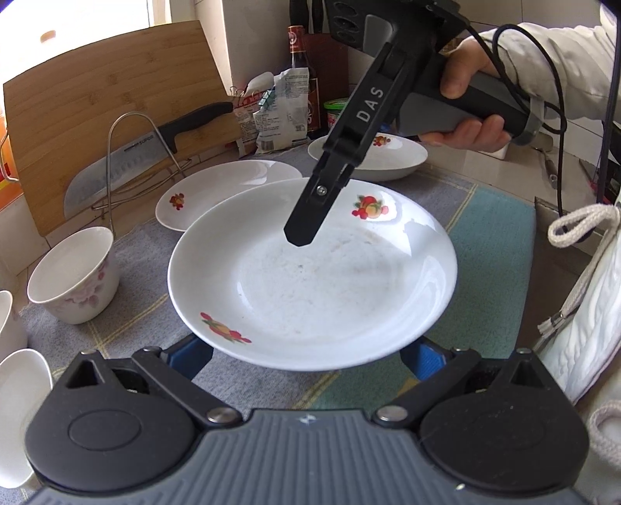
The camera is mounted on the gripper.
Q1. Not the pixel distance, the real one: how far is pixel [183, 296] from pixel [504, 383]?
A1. Approximately 149 millimeters

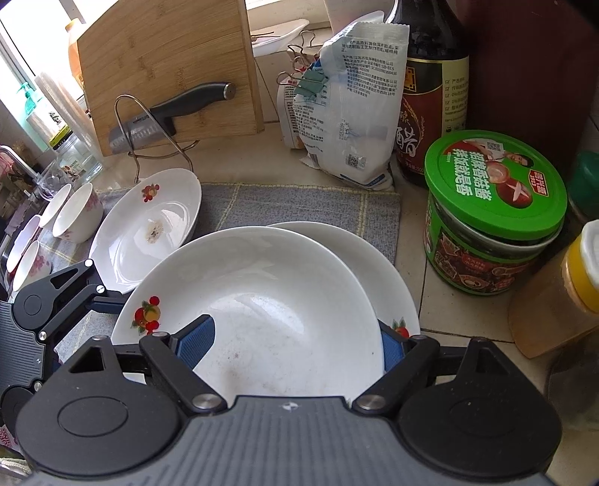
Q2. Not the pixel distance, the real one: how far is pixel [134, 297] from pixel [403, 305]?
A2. Approximately 175 millimeters

